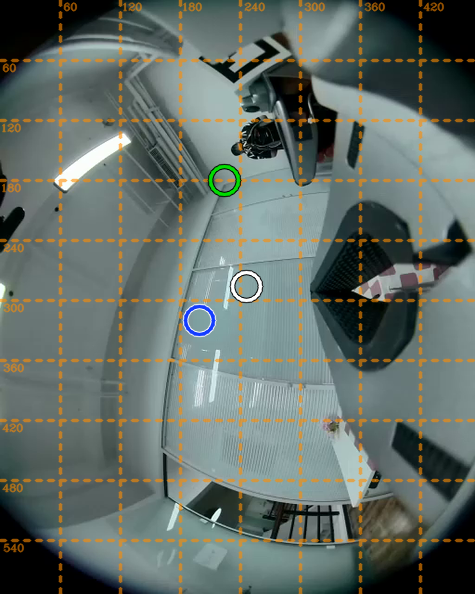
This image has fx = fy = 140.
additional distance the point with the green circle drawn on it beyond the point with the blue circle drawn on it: 1.08 metres
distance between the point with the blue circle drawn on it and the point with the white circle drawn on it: 0.58 metres
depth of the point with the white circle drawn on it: 1.33 metres
